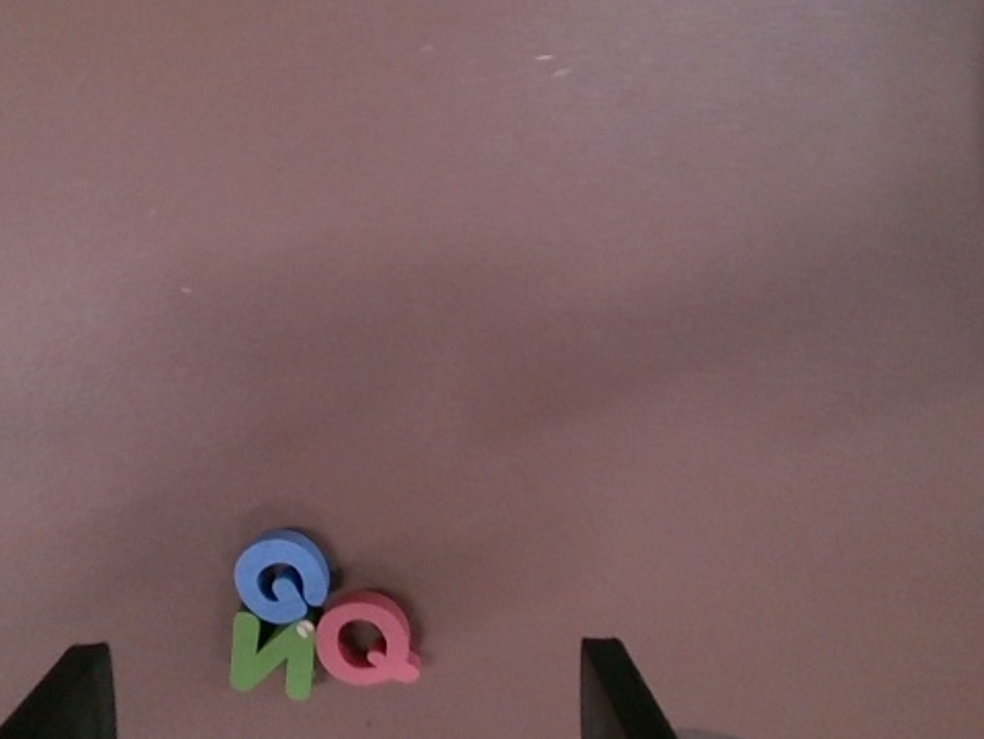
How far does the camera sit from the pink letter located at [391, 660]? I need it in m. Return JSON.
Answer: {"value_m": 0.274}
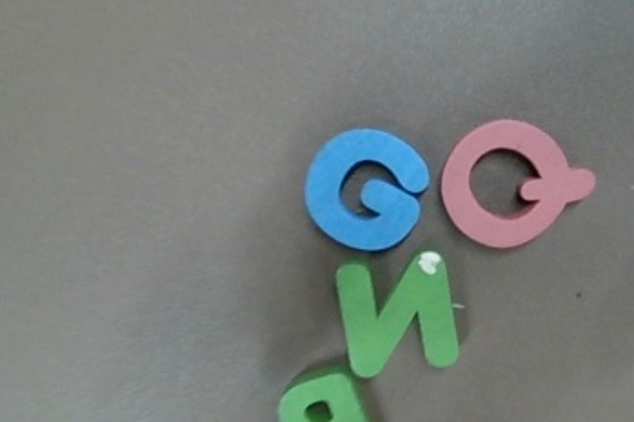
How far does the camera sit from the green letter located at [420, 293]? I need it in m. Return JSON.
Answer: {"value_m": 0.187}
